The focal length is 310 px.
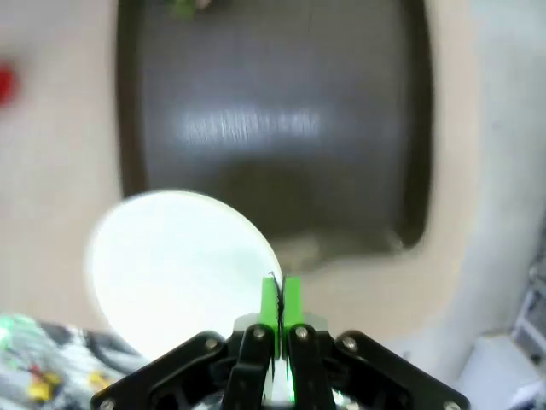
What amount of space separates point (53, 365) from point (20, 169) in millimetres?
594

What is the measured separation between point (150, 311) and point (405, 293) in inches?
10.92

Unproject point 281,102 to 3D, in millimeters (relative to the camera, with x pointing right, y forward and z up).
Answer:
(3, 261, 95)

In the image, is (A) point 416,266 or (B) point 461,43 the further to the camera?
(A) point 416,266

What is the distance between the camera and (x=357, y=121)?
26.5cm

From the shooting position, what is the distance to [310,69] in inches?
9.87

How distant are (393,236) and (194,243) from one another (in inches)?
8.29

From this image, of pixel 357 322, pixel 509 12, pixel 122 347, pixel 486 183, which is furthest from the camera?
pixel 486 183

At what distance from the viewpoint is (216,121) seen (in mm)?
266

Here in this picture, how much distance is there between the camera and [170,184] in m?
0.285

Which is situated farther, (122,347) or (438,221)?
(122,347)

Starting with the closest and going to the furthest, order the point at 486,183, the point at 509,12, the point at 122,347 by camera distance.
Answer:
the point at 122,347 → the point at 509,12 → the point at 486,183

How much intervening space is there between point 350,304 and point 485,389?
6.504 feet

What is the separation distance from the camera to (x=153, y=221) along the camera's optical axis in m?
0.149

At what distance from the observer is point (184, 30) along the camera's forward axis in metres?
0.238

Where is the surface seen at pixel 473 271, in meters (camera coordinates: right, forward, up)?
(1.006, 1.344, -0.304)

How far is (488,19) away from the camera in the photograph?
860 millimetres

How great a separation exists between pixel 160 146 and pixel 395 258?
0.862 feet

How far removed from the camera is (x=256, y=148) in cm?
27.4

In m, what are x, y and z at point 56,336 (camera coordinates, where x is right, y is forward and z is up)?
(-0.483, 0.517, -0.274)

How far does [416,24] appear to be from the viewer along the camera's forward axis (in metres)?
0.228

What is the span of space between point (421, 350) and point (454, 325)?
0.786ft

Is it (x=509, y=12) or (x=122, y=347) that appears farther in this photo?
(x=509, y=12)
